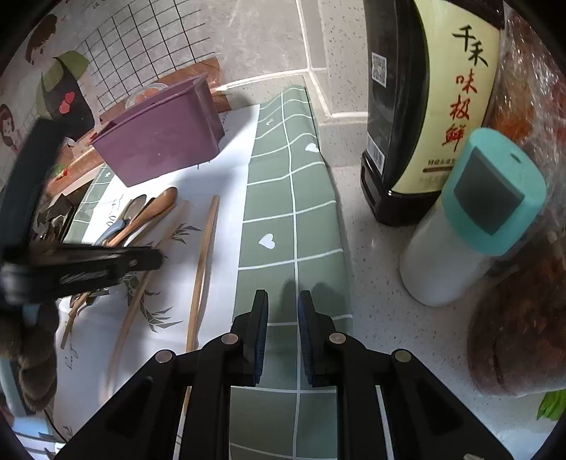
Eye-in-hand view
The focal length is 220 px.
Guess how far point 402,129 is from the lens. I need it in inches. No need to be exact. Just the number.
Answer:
4
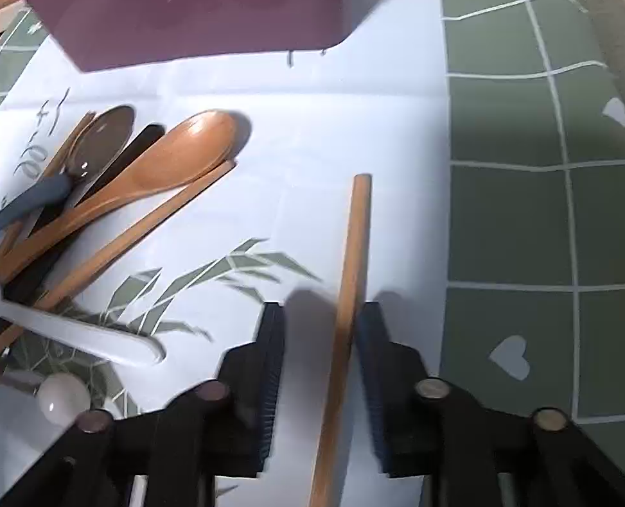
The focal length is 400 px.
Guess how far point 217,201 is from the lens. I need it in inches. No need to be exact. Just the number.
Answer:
6
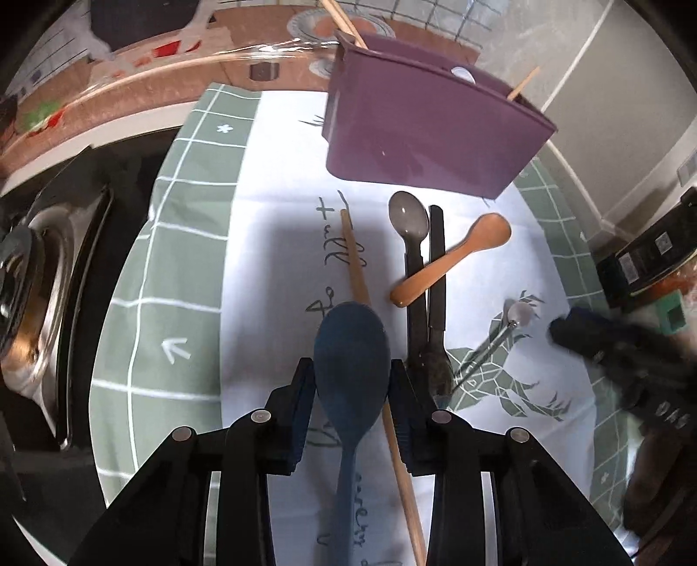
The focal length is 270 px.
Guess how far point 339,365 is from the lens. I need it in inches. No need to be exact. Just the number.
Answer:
4
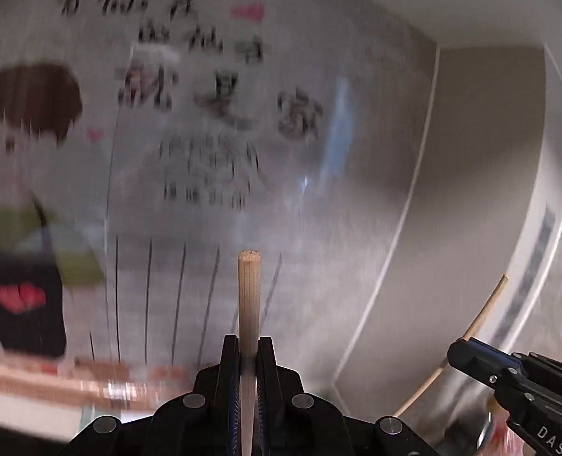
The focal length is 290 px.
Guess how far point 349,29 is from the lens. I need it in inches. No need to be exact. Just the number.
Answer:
12
